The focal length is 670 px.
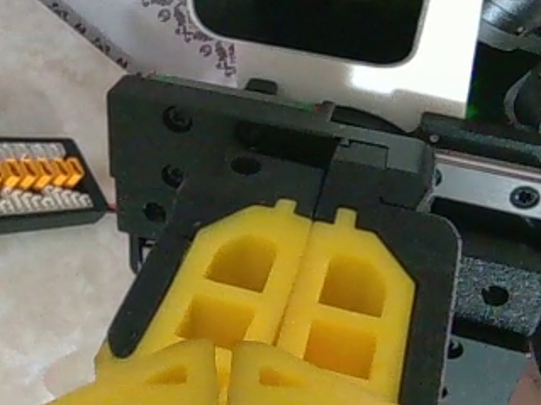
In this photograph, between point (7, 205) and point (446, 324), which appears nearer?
point (446, 324)

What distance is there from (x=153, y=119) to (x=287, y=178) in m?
0.034

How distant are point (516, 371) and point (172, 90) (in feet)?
0.325

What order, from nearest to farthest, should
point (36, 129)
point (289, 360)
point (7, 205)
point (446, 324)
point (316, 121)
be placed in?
point (289, 360)
point (446, 324)
point (316, 121)
point (7, 205)
point (36, 129)

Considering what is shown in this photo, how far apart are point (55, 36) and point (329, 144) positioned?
0.532 m

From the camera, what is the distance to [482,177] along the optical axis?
0.144 m

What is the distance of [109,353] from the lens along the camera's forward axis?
10.9cm

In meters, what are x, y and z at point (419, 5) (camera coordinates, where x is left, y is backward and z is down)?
(-0.024, -0.107, -0.032)

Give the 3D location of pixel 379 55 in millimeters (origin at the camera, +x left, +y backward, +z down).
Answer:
(-19, -119, -26)

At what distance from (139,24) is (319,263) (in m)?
0.643

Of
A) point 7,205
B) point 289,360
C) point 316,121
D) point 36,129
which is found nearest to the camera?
point 289,360

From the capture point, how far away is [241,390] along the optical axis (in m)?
0.079

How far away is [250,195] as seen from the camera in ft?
0.415

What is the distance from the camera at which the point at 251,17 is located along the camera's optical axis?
0.118 m

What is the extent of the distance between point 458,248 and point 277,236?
3.1cm

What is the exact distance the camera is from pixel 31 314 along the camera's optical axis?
0.401m

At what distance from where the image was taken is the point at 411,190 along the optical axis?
0.126 metres

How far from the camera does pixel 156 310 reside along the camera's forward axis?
112 mm

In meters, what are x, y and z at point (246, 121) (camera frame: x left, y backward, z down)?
(0.005, -0.139, -0.017)

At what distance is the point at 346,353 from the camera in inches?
4.39

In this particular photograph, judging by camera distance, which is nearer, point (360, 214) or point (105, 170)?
point (360, 214)

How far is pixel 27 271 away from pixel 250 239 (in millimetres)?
337

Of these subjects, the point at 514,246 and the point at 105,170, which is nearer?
the point at 514,246
